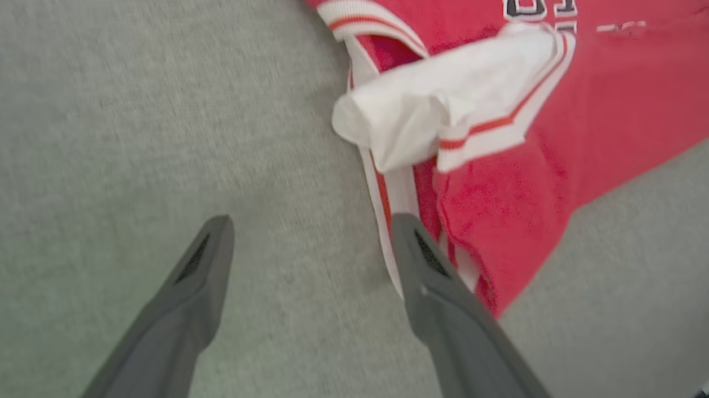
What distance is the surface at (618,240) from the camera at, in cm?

About 26.1 centimeters

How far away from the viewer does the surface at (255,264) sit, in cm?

About 17.5 centimeters

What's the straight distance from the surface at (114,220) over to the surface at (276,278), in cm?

About 7.3 centimeters

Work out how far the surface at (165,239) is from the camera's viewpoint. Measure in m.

About 0.164 meters

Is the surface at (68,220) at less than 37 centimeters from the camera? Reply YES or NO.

YES

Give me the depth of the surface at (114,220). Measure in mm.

About 159 millimeters

